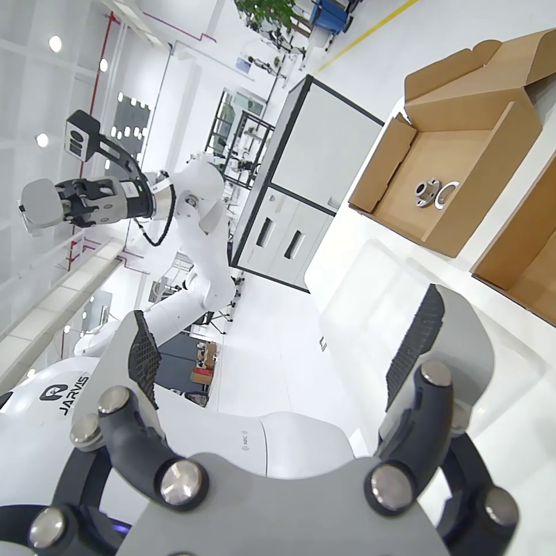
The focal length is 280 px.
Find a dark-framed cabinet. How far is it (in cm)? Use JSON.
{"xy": [291, 191], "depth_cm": 107.5}
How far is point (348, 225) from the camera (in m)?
0.792
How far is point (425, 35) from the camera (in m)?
2.048
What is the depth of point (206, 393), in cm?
552.1
